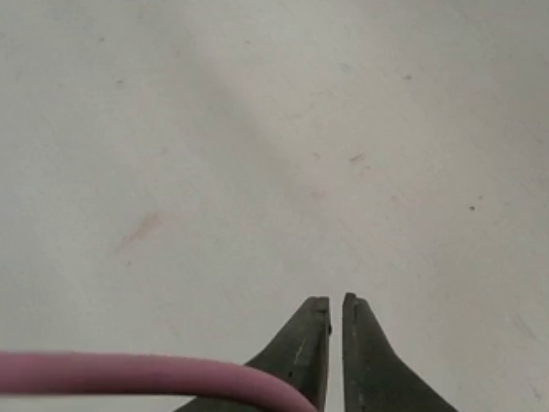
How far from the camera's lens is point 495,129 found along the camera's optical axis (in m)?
0.27

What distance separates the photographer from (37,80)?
1.257 feet

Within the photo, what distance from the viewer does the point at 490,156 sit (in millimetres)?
265

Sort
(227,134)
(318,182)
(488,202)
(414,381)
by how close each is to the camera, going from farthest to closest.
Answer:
(227,134) > (318,182) > (488,202) > (414,381)

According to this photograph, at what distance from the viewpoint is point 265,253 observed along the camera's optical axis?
28.7cm

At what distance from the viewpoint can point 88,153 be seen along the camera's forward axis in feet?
1.14

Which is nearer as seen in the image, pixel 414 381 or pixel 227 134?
pixel 414 381

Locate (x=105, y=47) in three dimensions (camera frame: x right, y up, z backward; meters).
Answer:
(-0.091, 0.086, -0.374)

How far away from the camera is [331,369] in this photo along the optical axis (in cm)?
25.5

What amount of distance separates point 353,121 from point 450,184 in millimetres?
56

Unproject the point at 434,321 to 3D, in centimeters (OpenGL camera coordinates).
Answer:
(6.3, -4.6, -24.8)

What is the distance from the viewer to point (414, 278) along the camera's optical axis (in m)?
0.26

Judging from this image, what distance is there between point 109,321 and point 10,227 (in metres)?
0.09

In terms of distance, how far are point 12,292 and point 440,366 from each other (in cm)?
21.2

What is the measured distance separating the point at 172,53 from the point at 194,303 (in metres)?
0.14

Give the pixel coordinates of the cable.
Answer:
(81,371)

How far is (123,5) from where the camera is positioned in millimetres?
381

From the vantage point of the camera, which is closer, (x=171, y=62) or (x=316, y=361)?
(x=316, y=361)
